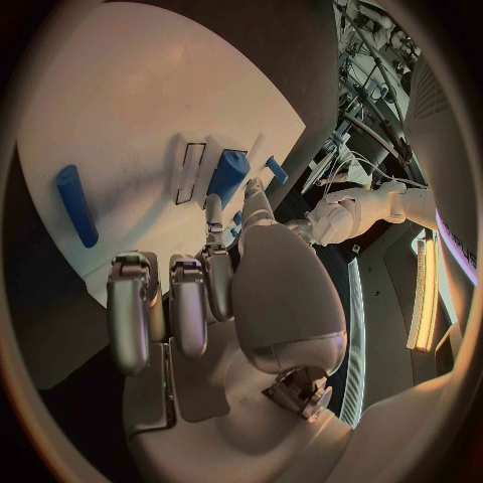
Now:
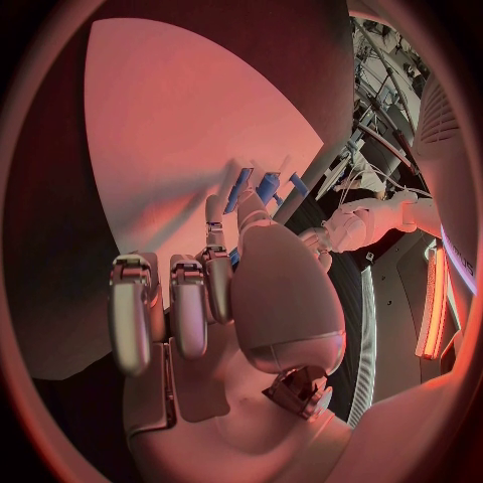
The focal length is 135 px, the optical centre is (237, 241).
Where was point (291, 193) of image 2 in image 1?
[271, 183]
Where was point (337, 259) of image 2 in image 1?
[324, 252]
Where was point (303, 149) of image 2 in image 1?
[280, 129]
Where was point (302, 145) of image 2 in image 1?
[278, 124]
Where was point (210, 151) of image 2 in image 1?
[146, 123]
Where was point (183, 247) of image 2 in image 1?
[138, 243]
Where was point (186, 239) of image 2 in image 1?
[140, 235]
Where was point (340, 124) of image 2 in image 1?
[324, 108]
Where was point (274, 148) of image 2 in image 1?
[239, 122]
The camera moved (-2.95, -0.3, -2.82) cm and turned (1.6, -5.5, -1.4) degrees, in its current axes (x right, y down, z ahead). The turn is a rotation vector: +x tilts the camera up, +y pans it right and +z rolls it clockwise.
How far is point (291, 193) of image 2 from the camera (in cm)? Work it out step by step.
Match in image 1: (271, 183)
Lens distortion: too large to triangulate
Estimated depth ~ 38.6 cm
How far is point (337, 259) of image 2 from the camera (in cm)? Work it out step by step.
Match in image 1: (324, 252)
Lens distortion: too large to triangulate
Estimated depth ~ 191.5 cm
